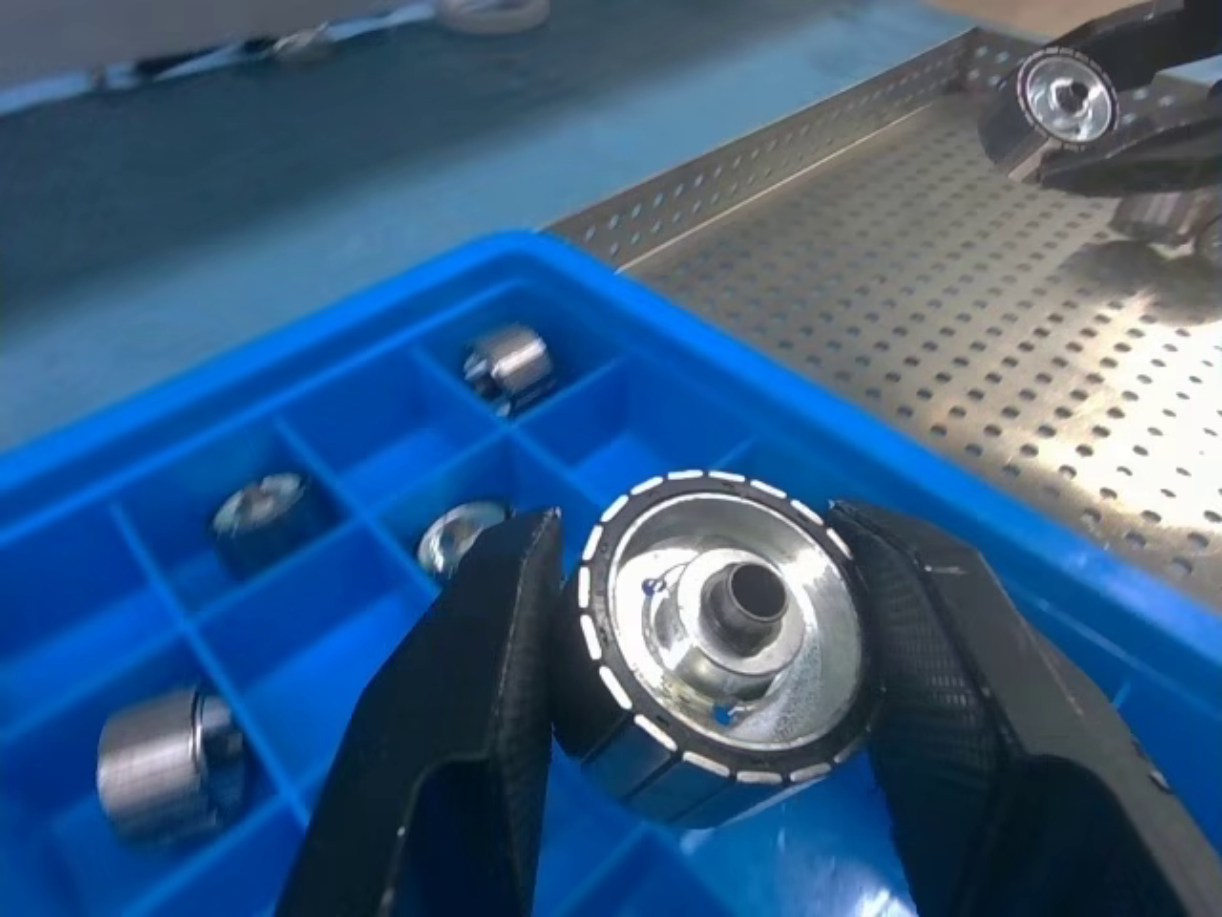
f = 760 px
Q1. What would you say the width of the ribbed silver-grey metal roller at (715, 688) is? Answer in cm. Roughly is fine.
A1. Close to 4 cm.

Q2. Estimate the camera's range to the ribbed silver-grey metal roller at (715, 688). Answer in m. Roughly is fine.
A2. Around 0.08 m.

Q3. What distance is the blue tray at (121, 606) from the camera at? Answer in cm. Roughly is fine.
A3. 22 cm, roughly.

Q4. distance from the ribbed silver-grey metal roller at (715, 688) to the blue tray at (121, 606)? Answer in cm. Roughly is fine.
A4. Around 21 cm, point to point.

